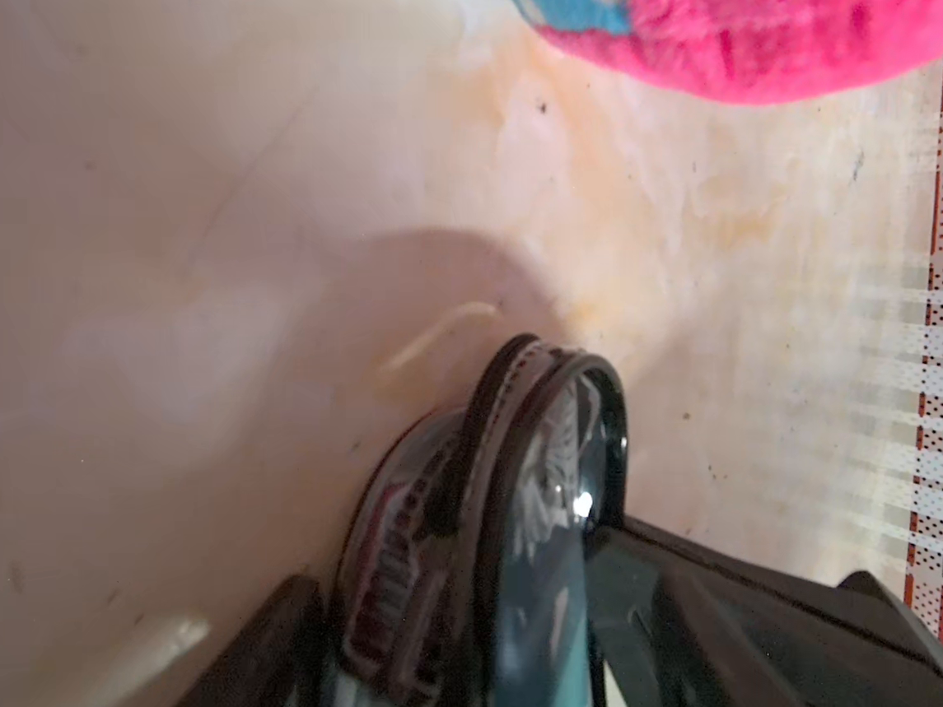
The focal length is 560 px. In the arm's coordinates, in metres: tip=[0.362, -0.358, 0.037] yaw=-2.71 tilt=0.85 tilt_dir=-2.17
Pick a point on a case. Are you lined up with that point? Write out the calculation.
Case: at (535, 485)
Going straight down, the gripper lands at: (486, 605)
Error right in the picture ≈ 0.008 m
Error up in the picture ≈ 0.019 m
Picture right, in the arm's axes = (cos(yaw), sin(yaw)) = (cos(-2.71), sin(-2.71)) = (-0.908, -0.418)
Picture up, in the arm's axes = (-sin(yaw), cos(yaw)) = (0.418, -0.908)
Move = error right · picture right + error up · picture up = 0.008 · (-0.908, -0.418) + 0.019 · (0.418, -0.908) = (0.001, -0.021) m
Target = tip + move = (0.362, -0.358) + (0.001, -0.021) = (0.363, -0.379) m
Length of the move = √(0.001² + (-0.021)²) = 0.021 m
Lined up (within 0.02 m)? 0.021 ≥ 0.02, so no
